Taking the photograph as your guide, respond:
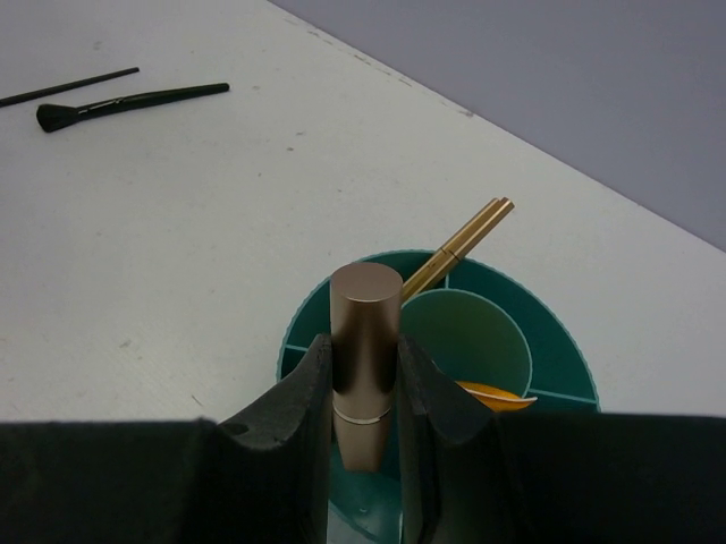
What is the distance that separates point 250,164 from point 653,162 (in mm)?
385

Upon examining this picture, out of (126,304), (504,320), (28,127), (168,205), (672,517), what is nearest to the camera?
(672,517)

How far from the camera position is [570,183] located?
460mm

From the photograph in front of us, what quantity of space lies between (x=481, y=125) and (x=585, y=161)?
0.387 ft

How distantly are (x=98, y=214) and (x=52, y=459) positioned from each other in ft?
1.213

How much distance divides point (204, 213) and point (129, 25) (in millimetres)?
324

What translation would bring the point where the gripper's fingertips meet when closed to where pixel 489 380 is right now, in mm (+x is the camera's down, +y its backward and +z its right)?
(27, -64, 60)

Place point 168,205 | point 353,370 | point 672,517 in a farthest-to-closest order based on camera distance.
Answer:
point 168,205 > point 353,370 > point 672,517

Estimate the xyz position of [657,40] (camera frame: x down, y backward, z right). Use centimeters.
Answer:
(-20.0, -37.5, 24.6)

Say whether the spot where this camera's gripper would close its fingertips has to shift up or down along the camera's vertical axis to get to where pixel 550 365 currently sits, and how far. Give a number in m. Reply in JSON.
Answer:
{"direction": "down", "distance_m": 0.025}

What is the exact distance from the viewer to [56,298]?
0.297 metres

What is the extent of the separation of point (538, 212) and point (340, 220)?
0.627ft

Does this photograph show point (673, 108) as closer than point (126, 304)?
No

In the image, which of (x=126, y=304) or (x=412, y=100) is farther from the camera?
(x=412, y=100)

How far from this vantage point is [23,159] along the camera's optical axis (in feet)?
1.207

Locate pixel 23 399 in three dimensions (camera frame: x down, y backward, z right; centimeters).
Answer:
(7.2, -25.6, -20.0)

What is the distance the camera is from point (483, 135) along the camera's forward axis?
488 millimetres

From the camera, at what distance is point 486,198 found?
1.395ft

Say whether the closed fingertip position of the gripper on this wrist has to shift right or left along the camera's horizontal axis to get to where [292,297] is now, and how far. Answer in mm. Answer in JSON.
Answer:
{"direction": "left", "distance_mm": 54}

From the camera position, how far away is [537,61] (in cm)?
44.2

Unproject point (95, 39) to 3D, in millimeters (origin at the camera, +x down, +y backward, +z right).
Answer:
(-262, -490, -303)

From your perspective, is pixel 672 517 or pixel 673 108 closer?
pixel 672 517

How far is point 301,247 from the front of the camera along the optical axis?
35.6 centimetres

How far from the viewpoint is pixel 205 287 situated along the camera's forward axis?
1.050 feet

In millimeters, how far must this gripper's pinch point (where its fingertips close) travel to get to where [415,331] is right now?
71

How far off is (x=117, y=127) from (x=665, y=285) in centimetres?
51.7

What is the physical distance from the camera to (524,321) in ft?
0.811
